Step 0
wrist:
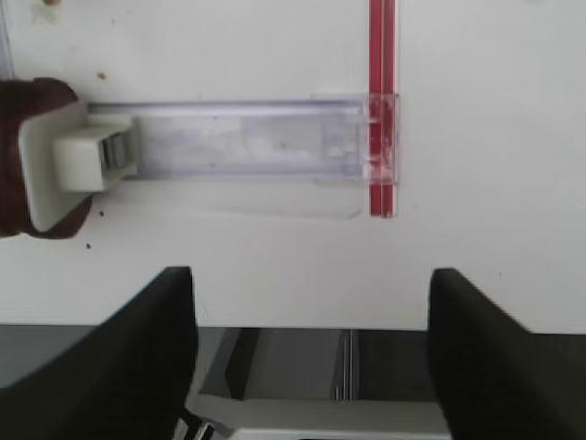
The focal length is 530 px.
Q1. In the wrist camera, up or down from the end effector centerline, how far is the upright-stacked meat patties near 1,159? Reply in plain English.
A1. About 0.008 metres up.

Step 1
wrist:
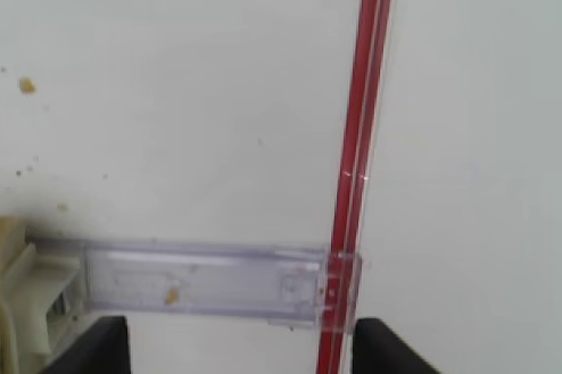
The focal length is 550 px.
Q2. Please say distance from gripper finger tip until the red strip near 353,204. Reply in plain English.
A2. 0.121 metres, roughly.

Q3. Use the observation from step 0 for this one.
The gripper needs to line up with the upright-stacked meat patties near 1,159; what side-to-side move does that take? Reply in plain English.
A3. 0.106 metres to the left to line up with the upright-stacked meat patties near 1,159.

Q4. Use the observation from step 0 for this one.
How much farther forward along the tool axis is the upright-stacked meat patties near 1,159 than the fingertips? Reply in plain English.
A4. Around 0.073 metres forward.

